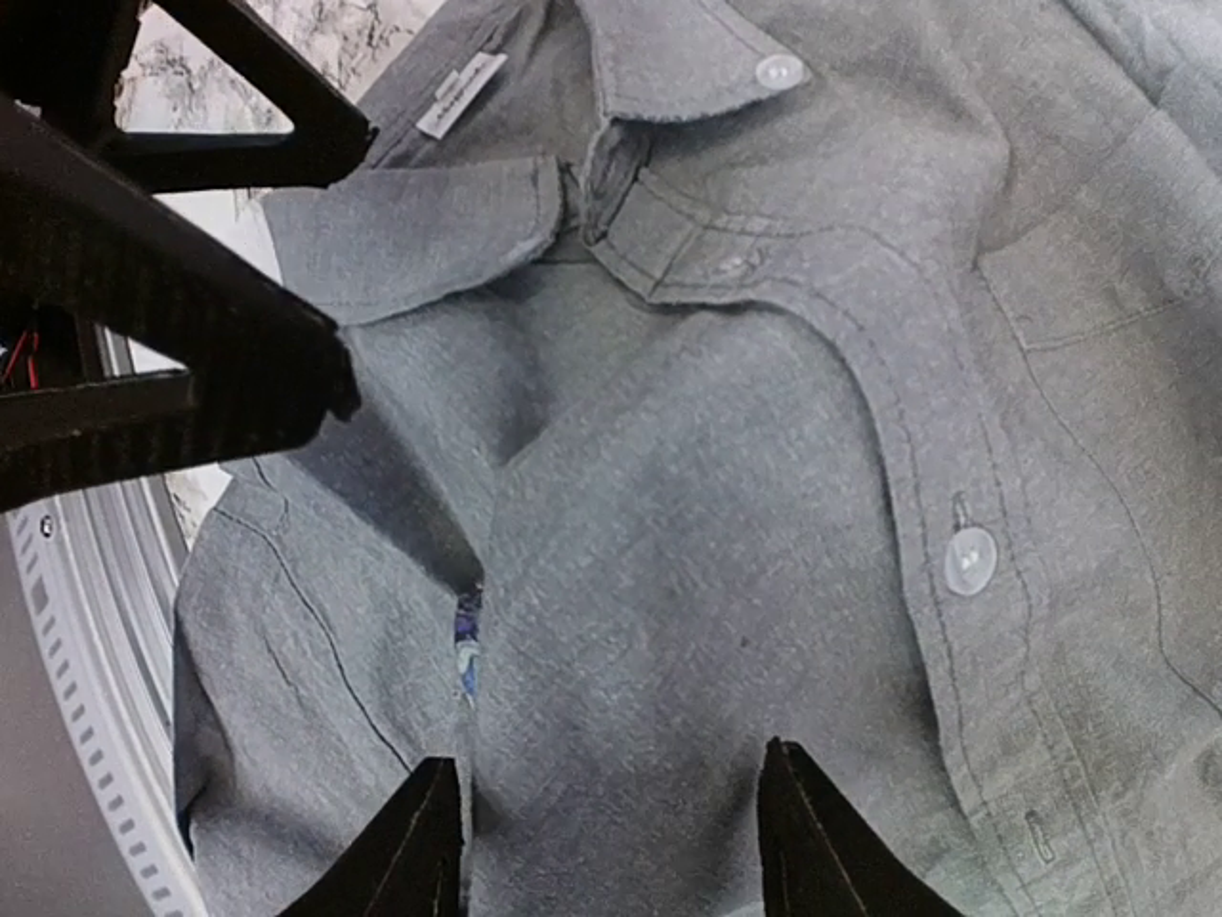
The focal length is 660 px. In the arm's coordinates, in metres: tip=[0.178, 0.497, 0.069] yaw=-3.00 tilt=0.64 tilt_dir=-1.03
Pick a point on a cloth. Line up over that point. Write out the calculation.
Cloth: pixel (783, 335)
Where the gripper would land: (603, 788)
Error right in the picture: about 0.029 m
Error up in the picture: about 0.070 m
Picture right, in the arm's axes = (cos(yaw), sin(yaw)) = (cos(-3.00), sin(-3.00)) = (-0.990, -0.141)
Picture up, in the arm's axes = (-sin(yaw), cos(yaw)) = (0.141, -0.990)
Move = error right * picture right + error up * picture up = 0.029 * (-0.990, -0.141) + 0.070 * (0.141, -0.990) = (-0.019, -0.073) m
New position = tip + move = (0.178, 0.497) + (-0.019, -0.073) = (0.159, 0.424) m
Length of the move = sqrt((-0.019)^2 + (-0.073)^2) = 0.075 m
Lined up already (within 0.02 m)? 0.075 >= 0.02, so no
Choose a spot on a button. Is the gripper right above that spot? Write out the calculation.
Button: pixel (974, 549)
Where the gripper would land: (603, 788)
Error right in the picture: about 0.061 m
Error up in the picture: about 0.036 m
Picture right, in the arm's axes = (cos(yaw), sin(yaw)) = (cos(-3.00), sin(-3.00)) = (-0.990, -0.141)
Picture up, in the arm's axes = (-sin(yaw), cos(yaw)) = (0.141, -0.990)
Move = error right * picture right + error up * picture up = 0.061 * (-0.990, -0.141) + 0.036 * (0.141, -0.990) = (-0.055, -0.044) m
New position = tip + move = (0.178, 0.497) + (-0.055, -0.044) = (0.123, 0.453) m
Length of the move = sqrt((-0.055)^2 + (-0.044)^2) = 0.070 m
Lined up (within 0.02 m)? 0.070 >= 0.02, so no
